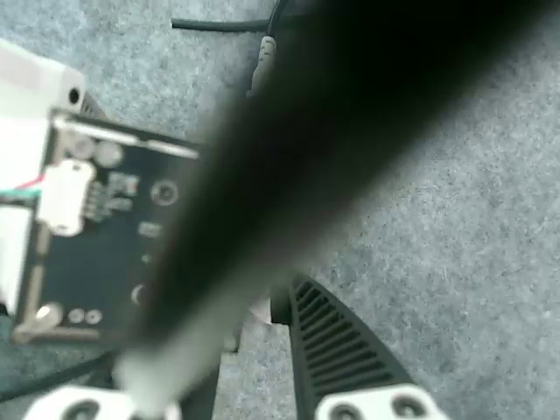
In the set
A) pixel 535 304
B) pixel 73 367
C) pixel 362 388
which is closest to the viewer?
pixel 362 388

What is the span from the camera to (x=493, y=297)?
0.217 metres

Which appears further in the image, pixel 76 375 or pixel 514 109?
pixel 514 109

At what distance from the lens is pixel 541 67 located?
9.30 inches

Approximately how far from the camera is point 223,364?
0.199 metres

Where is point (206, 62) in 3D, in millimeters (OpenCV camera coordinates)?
(-38, -78, 217)

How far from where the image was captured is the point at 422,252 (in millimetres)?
216

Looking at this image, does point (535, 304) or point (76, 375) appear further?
point (535, 304)

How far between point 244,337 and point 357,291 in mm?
63

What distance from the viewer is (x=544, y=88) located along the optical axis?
0.235 meters

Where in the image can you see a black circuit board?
(105, 227)

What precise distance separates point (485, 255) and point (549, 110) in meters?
0.096

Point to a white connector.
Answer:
(66, 198)

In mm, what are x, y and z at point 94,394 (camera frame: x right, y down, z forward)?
(-33, 34, 73)

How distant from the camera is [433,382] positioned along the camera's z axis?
209 millimetres

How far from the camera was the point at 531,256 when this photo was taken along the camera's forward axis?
221 mm

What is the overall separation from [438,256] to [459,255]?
12 millimetres

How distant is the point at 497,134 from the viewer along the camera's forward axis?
0.748 feet

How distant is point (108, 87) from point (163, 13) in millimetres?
51
